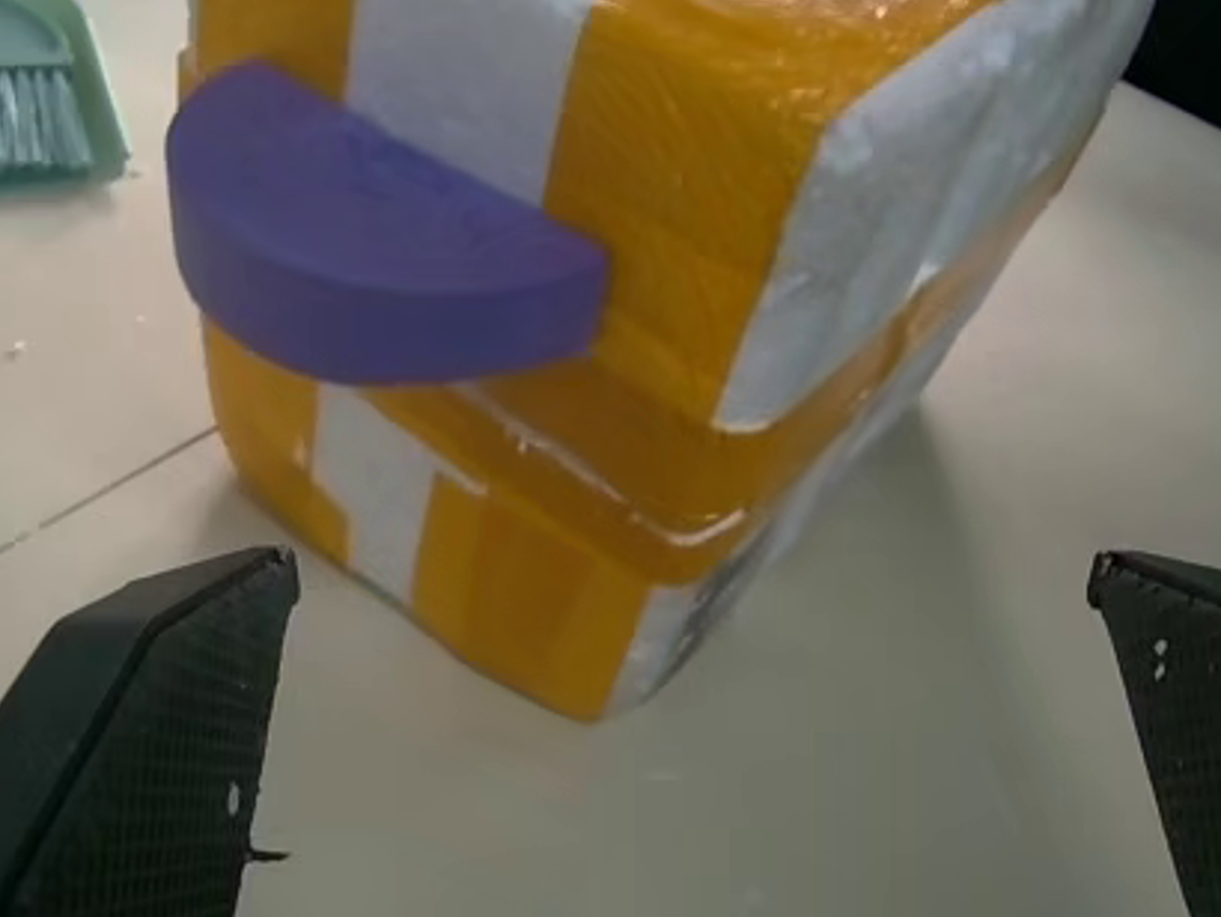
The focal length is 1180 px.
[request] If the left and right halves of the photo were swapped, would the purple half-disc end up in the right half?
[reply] yes
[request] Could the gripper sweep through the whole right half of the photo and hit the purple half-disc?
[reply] no
